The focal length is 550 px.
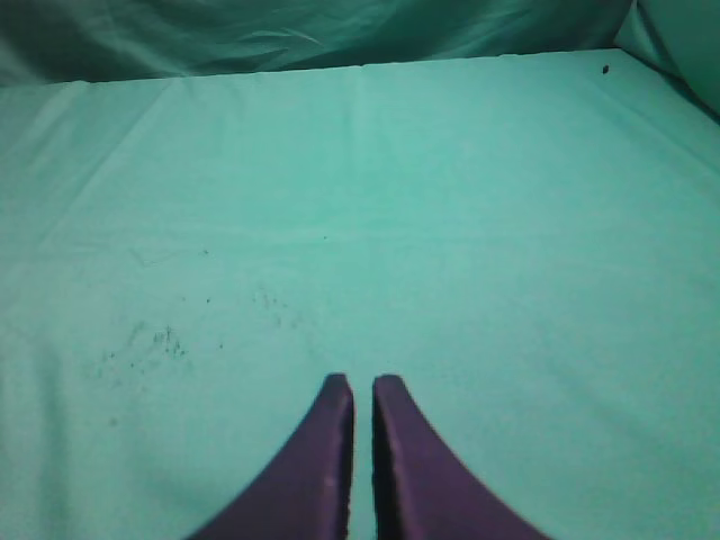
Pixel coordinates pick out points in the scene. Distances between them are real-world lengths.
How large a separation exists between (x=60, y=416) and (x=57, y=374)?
0.107 feet

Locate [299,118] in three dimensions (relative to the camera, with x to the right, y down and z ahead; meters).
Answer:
(-0.063, -0.132, 0.555)

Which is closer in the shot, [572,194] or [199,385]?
[199,385]

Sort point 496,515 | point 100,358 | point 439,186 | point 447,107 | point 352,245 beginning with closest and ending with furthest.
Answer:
point 496,515 → point 100,358 → point 352,245 → point 439,186 → point 447,107

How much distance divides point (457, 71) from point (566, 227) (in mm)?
298

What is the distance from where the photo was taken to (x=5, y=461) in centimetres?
26.8

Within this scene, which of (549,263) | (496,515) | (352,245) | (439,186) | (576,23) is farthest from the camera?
(576,23)

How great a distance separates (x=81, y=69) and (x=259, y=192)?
0.437 metres

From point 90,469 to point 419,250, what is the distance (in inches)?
8.75

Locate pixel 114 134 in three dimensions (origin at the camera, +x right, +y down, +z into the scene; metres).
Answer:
(-0.254, -0.118, 0.569)

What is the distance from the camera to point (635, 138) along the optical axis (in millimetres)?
455

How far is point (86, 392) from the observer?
0.980 ft

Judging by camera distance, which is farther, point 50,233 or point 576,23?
point 576,23

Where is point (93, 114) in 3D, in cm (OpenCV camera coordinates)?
(-29.9, -15.1, 61.9)

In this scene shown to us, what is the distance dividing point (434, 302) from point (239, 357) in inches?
4.61

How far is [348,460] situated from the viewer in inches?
3.99

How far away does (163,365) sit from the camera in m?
0.308

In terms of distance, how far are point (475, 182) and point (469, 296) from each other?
5.10 inches

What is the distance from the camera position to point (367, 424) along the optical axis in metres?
0.263

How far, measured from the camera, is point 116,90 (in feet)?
2.200

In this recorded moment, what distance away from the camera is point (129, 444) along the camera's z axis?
0.269m

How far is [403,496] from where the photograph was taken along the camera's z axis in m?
0.073

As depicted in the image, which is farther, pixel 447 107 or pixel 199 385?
pixel 447 107
